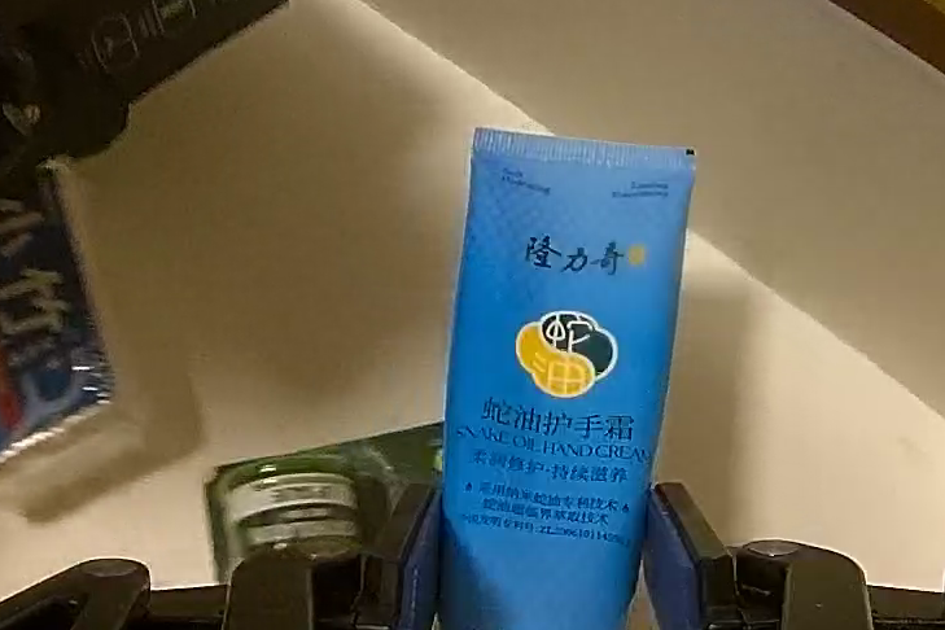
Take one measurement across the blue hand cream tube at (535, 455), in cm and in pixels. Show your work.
Actual size ≈ 3.1 cm
Endpoints: (445, 445), (651, 469)
Size in the image = sqrt((651 - 445)^2 + (469 - 445)^2) = 207 px
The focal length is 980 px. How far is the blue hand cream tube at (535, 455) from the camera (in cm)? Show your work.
Distance = focal length * actual size / size in the image = 980 * 3.1 / 207 = 14.7 cm
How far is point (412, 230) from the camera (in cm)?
26.9
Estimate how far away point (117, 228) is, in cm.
27.0
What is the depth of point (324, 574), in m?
0.095
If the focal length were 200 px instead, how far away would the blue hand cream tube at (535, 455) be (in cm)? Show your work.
Distance = focal length * actual size / size in the image = 200 * 3.1 / 207 = 3.0 cm
